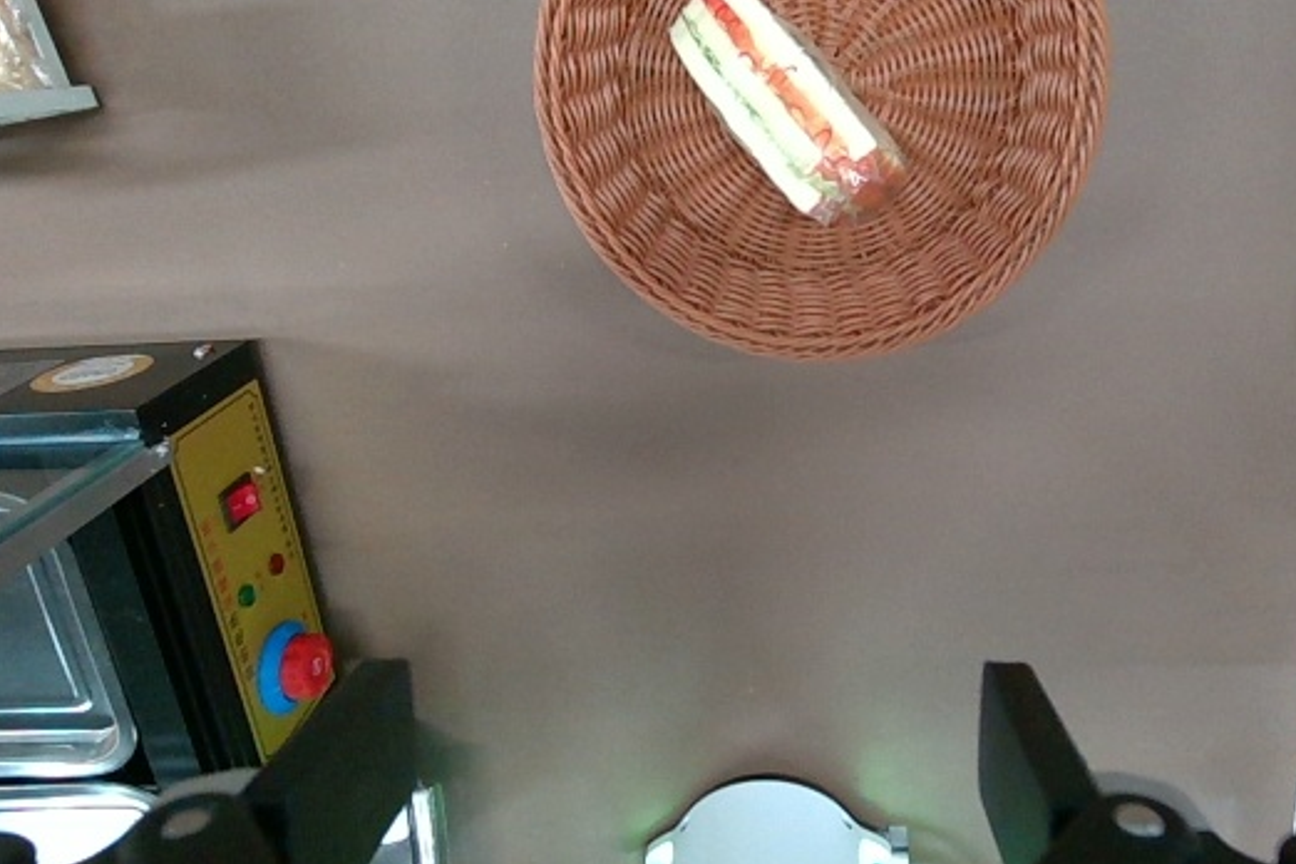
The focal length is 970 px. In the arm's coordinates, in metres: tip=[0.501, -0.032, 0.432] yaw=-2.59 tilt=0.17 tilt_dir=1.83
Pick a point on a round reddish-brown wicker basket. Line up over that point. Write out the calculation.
Round reddish-brown wicker basket: pixel (967, 232)
Where the gripper would land: (785, 225)
Error right in the image ≈ 0.103 m
Error up in the image ≈ -0.002 m
Image right, in the arm's axes = (cos(yaw), sin(yaw)) = (cos(-2.59), sin(-2.59)) = (-0.852, -0.524)
Image up, in the arm's axes = (-sin(yaw), cos(yaw)) = (0.524, -0.852)
Move = error right · image right + error up · image up = 0.103 · (-0.852, -0.524) + (-0.002) · (0.524, -0.852) = (-0.089, -0.052) m
Goal = tip + move = (0.501, -0.032) + (-0.089, -0.052) = (0.412, -0.084) m
Length of the move = √((-0.089)² + (-0.052)²) = 0.103 m
Lined up before the move (within 0.02 m)? 0.103 ≥ 0.02, so no
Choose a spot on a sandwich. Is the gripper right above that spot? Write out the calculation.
Sandwich: pixel (785, 95)
Where the gripper would land: (785, 225)
Error right in the image ≈ 0.004 m
Error up in the image ≈ 0.077 m
Image right, in the arm's axes = (cos(yaw), sin(yaw)) = (cos(-2.59), sin(-2.59)) = (-0.852, -0.524)
Image up, in the arm's axes = (-sin(yaw), cos(yaw)) = (0.524, -0.852)
Move = error right · image right + error up · image up = 0.004 · (-0.852, -0.524) + 0.077 · (0.524, -0.852) = (0.037, -0.068) m
Goal = tip + move = (0.501, -0.032) + (0.037, -0.068) = (0.538, -0.100) m
Length of the move = √(0.037² + (-0.068)²) = 0.077 m
Lined up (within 0.02 m)? 0.077 ≥ 0.02, so no
